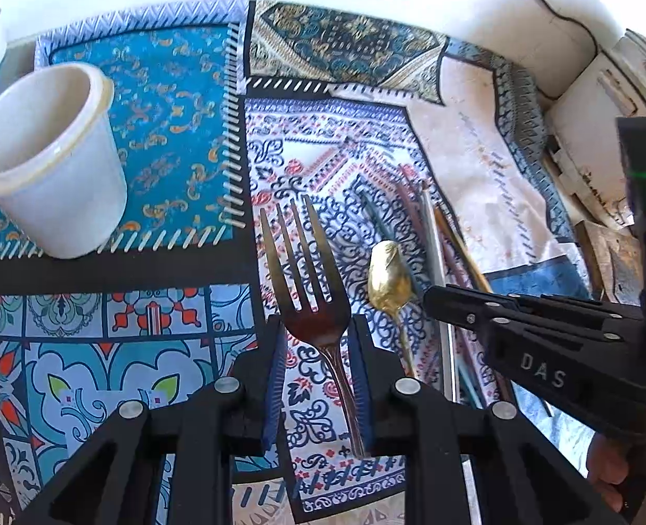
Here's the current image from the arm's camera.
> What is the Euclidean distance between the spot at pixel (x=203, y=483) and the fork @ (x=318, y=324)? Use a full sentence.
The Euclidean distance from the spot at pixel (x=203, y=483) to the fork @ (x=318, y=324) measures 80 millimetres.
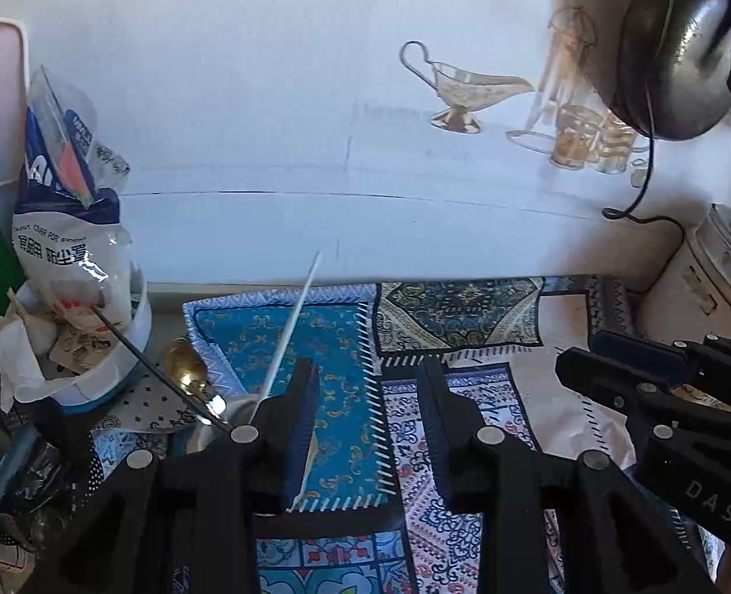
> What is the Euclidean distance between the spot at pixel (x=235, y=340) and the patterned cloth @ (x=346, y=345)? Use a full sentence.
The Euclidean distance from the spot at pixel (x=235, y=340) to the patterned cloth @ (x=346, y=345) measures 134 millimetres.
